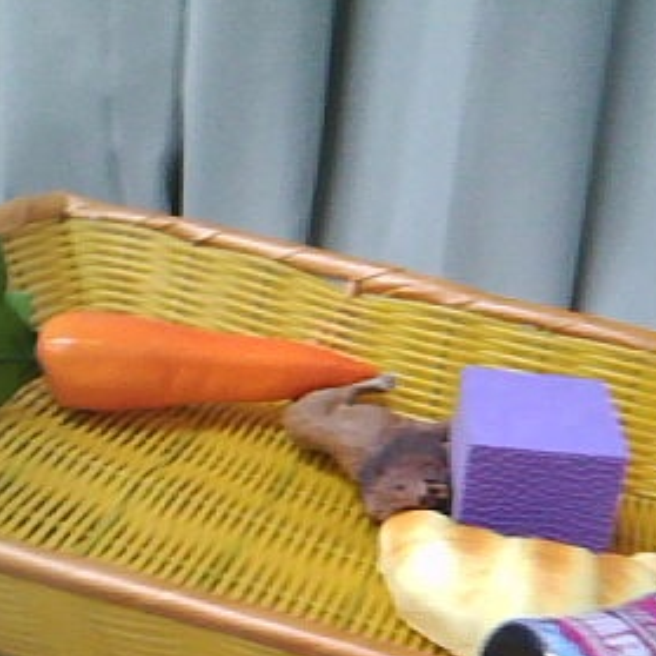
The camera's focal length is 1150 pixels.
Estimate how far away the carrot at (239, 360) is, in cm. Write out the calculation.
Actual span: about 13.3 cm
Edges: (38, 360), (363, 360)
Span in pixels = 363 - 38 = 325 px
Depth = focal length * actual span / span in pixels = 1150 * 13.3 / 325 = 47.1 cm
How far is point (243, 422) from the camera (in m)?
0.502
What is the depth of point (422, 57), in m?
0.633
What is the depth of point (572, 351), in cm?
51.2
